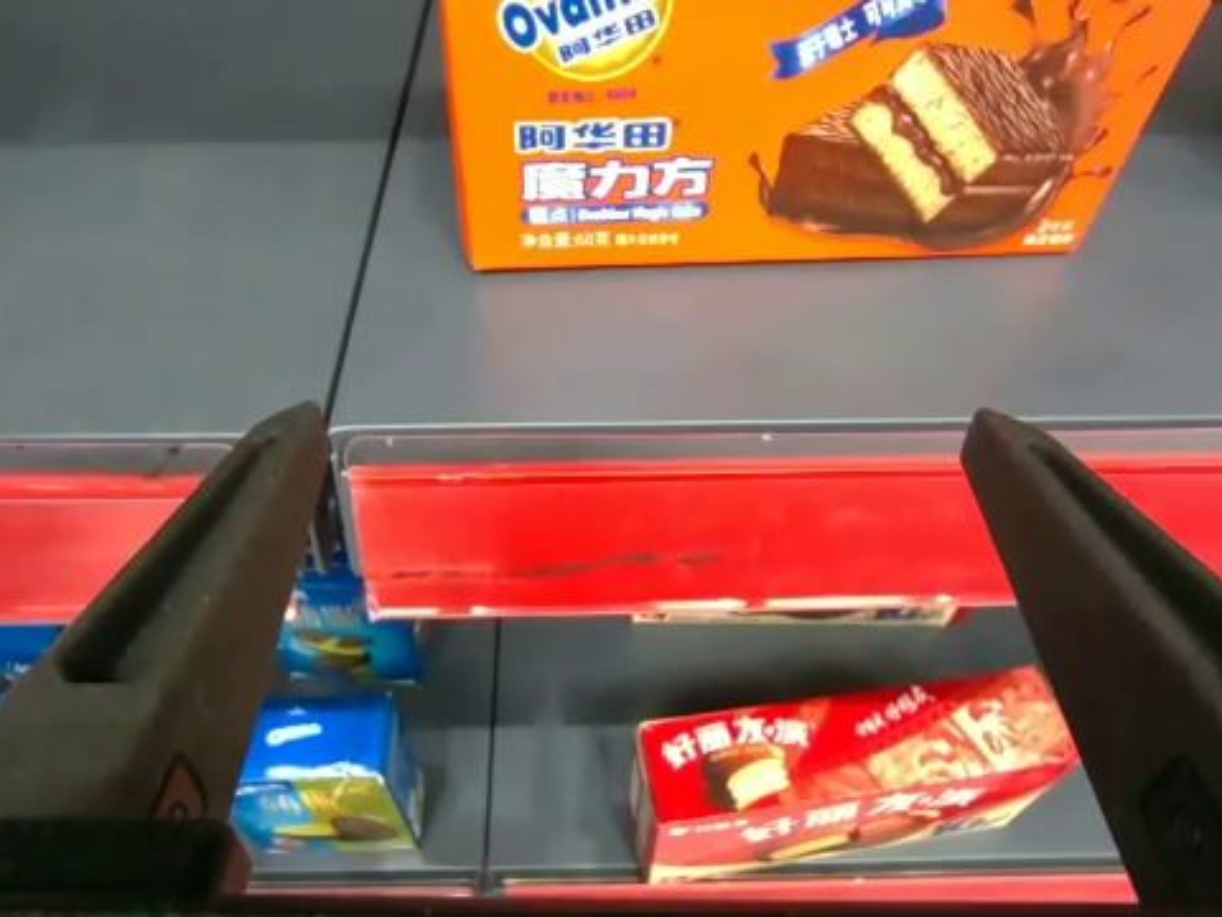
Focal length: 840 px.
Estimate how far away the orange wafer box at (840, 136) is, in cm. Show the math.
Physical size ≈ 17.7 cm
Endpoints: (454, 136), (1139, 136)
Size in the image = 1139 - 454 = 685 px
Depth = focal length · physical size / size in the image = 840 · 17.7 / 685 = 21.7 cm
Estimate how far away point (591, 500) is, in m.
0.203
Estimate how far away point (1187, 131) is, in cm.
28.5
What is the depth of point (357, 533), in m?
0.205
